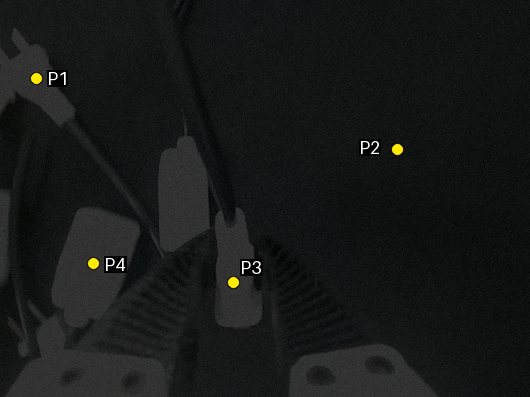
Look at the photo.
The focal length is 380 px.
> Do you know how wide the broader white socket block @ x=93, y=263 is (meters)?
0.033
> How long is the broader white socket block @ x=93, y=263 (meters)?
0.061
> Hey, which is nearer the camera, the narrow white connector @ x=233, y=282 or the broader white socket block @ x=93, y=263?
narrow white connector
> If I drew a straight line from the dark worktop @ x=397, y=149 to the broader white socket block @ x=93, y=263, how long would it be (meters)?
0.169
